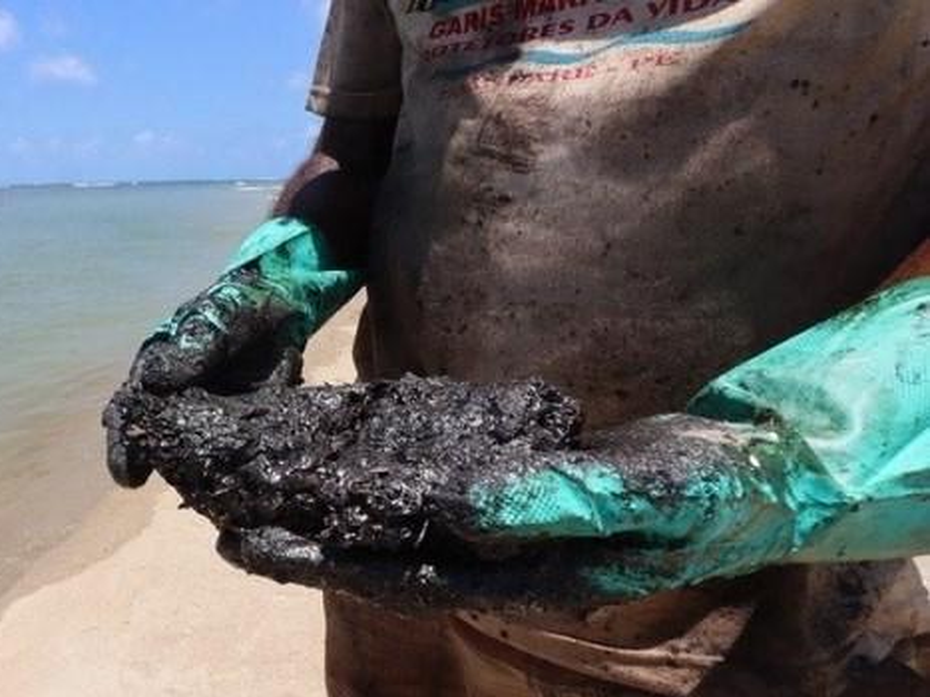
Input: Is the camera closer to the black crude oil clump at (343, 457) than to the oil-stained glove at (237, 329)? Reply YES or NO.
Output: YES.
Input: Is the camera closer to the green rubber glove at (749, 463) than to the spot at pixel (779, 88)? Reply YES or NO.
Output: YES.
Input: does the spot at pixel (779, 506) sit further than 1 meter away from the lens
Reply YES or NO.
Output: NO.
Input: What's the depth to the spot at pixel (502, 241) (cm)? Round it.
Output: 100 centimeters.
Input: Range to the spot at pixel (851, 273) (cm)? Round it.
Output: 90 centimeters.
